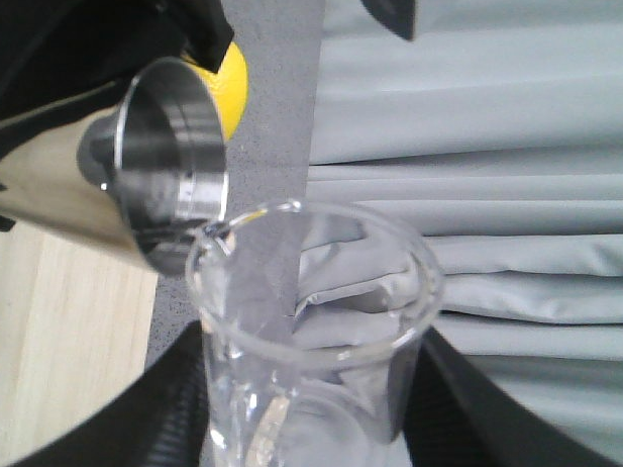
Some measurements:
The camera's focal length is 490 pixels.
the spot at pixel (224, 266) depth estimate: 11 cm
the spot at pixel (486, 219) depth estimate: 57 cm
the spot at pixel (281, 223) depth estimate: 11 cm
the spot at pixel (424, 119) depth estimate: 63 cm
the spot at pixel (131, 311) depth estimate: 31 cm
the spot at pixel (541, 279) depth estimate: 55 cm
